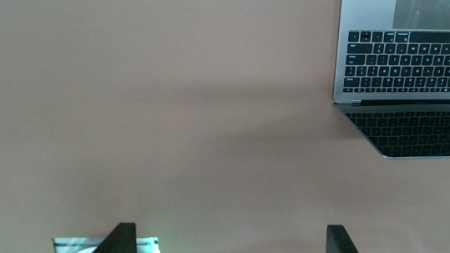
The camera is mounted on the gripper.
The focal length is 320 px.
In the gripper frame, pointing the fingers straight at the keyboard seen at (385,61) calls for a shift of 224 mm right and 107 mm up.
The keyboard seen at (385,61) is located 445 mm from the end effector's fingertips.
